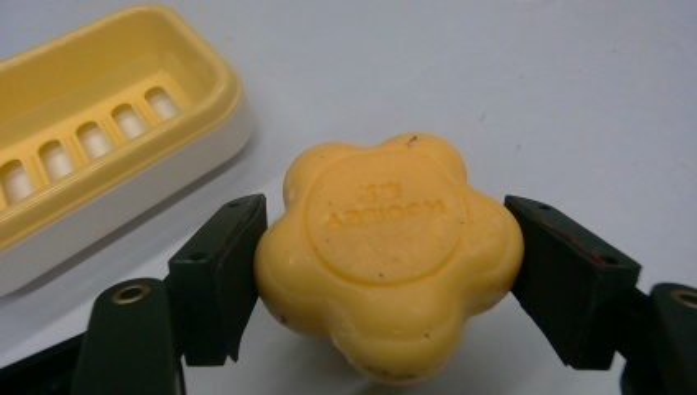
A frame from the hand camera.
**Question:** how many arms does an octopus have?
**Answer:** an octopus has eight arms.

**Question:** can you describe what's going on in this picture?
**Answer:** a dark two-fingered gripper is holding a yellow flower-shaped bar of soap above a pale surface, with a slotted yellow and white dish nearby.

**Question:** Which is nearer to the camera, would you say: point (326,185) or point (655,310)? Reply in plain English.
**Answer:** Point (655,310) is closest.

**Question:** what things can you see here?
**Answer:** soap bar, soap dish, gripper fingers, pale surface

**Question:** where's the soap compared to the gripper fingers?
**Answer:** the soap is between the two gripper fingers.

